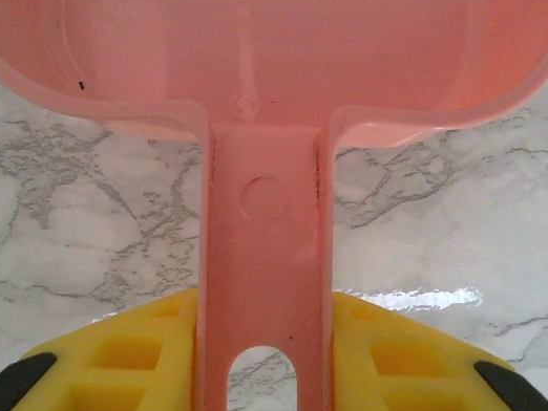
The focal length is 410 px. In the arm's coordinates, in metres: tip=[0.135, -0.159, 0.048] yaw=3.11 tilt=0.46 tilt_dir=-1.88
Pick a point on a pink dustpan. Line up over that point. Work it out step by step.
Pink dustpan: pixel (277, 50)
Spot straight below the gripper: (265, 313)
Gap right in the image: about 0.007 m
Gap up in the image: about 0.067 m
Image right, in the arm's axes = (cos(yaw), sin(yaw)) = (cos(3.11), sin(3.11)) = (-1.000, 0.032)
Image up, in the arm's axes = (-sin(yaw), cos(yaw)) = (-0.032, -1.000)
Move = gap right * image right + gap up * image up = 0.007 * (-1.000, 0.032) + 0.067 * (-0.032, -1.000) = (-0.009, -0.067) m
Target = tip + move = (0.135, -0.159) + (-0.009, -0.067) = (0.126, -0.226) m
Length of the move = sqrt((-0.009)^2 + (-0.067)^2) = 0.068 m
Already lined up (within 0.02 m)? 0.068 >= 0.02, so no
